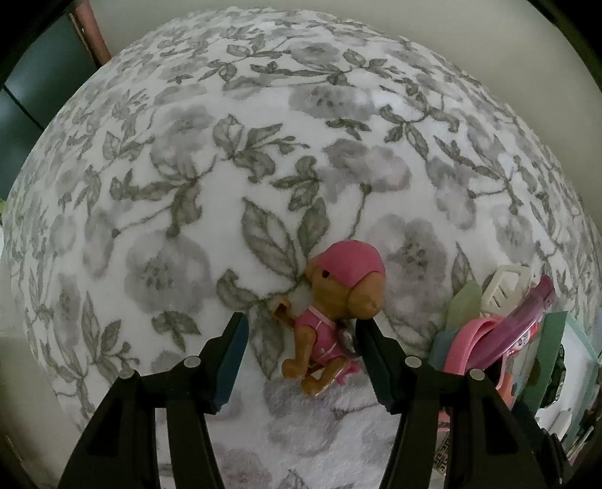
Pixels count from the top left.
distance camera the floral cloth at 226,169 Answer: About 151 mm
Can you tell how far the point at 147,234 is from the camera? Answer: About 140 mm
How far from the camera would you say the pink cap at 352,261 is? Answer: About 101 mm
